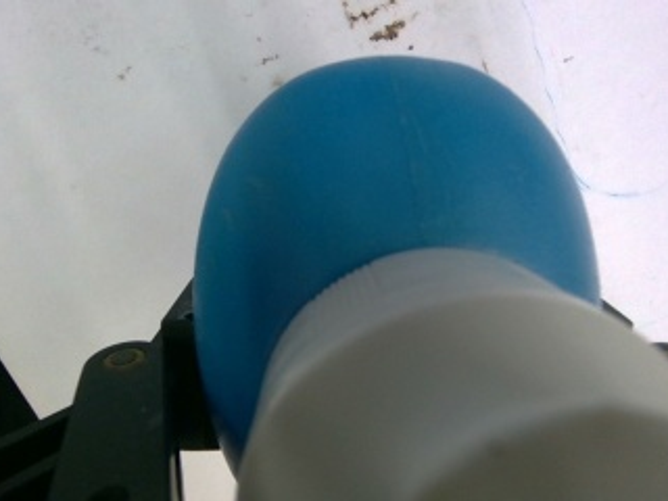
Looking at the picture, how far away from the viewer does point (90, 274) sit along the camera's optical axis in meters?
0.220

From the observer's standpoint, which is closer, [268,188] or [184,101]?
[268,188]

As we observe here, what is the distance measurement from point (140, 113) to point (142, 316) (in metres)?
0.098

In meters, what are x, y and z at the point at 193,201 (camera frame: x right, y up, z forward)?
(-0.067, 0.023, 0.215)

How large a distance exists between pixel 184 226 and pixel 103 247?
0.041 metres

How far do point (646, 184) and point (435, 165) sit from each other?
196mm

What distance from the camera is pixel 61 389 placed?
233 mm

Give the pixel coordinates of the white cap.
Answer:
(495, 385)

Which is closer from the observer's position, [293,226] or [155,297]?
[293,226]

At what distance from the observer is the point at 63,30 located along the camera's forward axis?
19.3 cm

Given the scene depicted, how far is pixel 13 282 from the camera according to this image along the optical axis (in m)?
0.218

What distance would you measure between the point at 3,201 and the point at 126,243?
0.058m

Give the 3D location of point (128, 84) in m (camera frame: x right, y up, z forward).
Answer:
(-0.091, 0.074, 0.200)

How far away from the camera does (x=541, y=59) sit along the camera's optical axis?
0.686 ft

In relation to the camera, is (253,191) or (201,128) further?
(201,128)

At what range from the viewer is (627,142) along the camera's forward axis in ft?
0.723

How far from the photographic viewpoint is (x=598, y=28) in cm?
20.7

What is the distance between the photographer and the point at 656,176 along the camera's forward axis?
225mm
